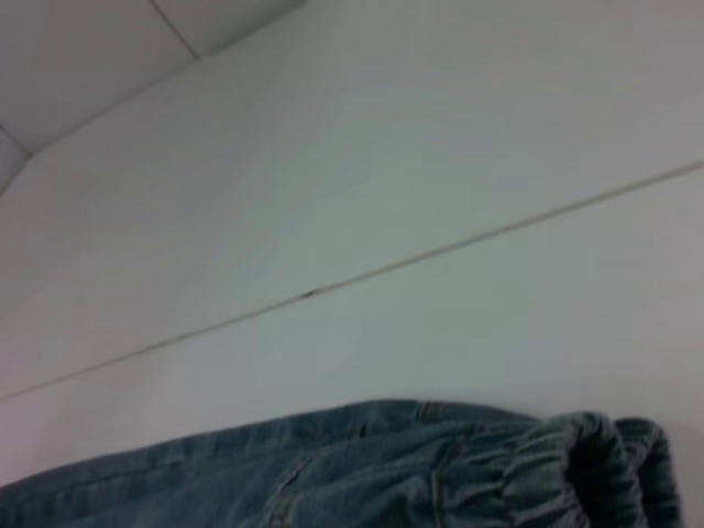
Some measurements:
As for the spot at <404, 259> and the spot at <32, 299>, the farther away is the spot at <32, 299>.
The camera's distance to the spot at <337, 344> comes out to 0.38 m.
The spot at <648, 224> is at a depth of 0.31 m.
